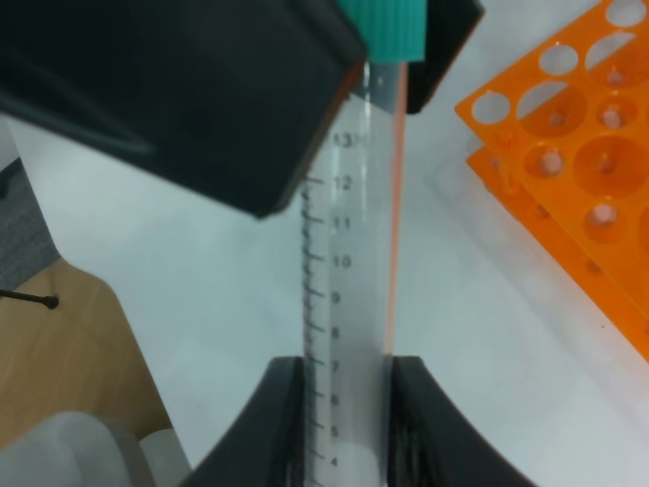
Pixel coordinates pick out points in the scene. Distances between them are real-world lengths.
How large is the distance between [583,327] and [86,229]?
0.295 meters

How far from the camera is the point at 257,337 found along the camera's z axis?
329 mm

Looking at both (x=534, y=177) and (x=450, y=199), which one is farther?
(x=450, y=199)

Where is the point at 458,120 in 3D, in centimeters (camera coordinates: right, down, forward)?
(6.9, -6.5, 32.4)

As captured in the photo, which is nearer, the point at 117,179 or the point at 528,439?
the point at 528,439

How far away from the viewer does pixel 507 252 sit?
29.5 centimetres

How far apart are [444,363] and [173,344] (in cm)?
15.1

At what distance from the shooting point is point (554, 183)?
0.233m

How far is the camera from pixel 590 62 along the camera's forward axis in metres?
0.275

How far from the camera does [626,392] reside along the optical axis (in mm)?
261

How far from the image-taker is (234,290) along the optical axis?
34.2cm

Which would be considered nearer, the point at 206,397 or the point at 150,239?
the point at 206,397

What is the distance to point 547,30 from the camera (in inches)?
12.51

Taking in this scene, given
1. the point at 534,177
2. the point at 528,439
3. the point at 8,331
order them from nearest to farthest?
the point at 534,177, the point at 528,439, the point at 8,331

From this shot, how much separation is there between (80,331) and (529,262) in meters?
1.136

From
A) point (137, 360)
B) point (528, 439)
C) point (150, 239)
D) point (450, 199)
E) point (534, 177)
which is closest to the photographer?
point (534, 177)

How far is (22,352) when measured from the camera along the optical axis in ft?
4.230

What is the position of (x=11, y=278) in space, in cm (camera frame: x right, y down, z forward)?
(-70.8, 7.7, 140.2)

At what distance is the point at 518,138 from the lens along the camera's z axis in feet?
0.799

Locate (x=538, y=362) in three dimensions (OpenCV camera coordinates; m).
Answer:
(0.094, 0.053, 0.276)

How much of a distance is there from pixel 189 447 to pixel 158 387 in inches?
1.52

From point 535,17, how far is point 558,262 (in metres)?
0.132

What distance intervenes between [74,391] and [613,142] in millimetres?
1191
